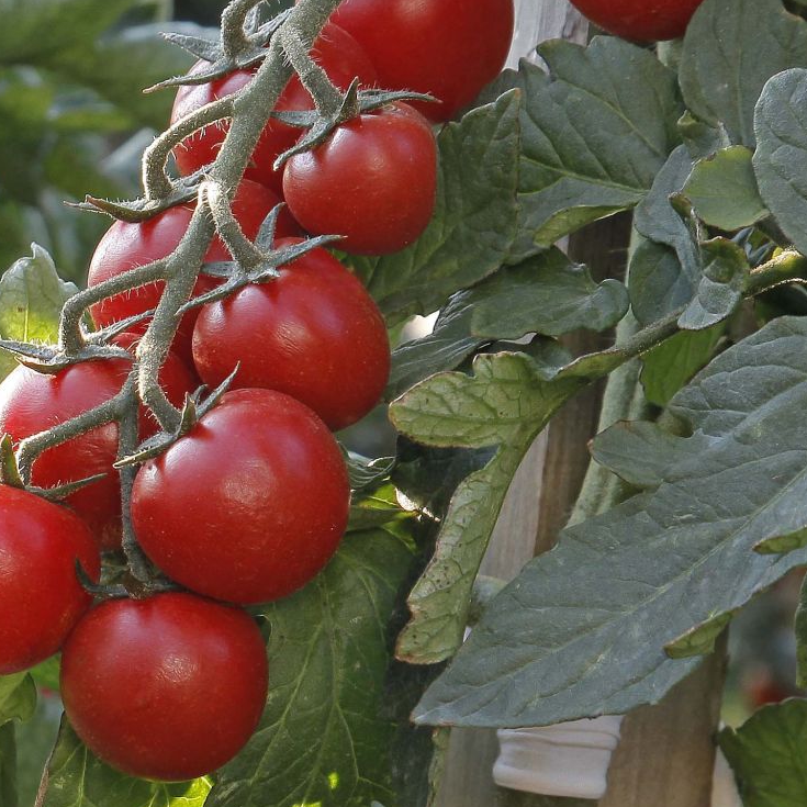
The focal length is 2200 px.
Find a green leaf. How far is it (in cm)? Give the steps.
Position in the image: (482, 493)
Edge pixels: (423, 662), (504, 354)
Size in pixels = sqrt((504 - 423)**2 + (662 - 354)**2) = 318 px
Real size ~ 5.2 cm
Distance = focal length * real size / size in pixels = 2200 * 5.2 / 318 = 36.0 cm
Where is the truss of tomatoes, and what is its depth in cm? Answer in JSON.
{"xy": [264, 347], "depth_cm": 36.1}
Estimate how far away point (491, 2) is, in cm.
40.6
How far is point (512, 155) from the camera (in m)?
0.388
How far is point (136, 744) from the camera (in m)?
0.356
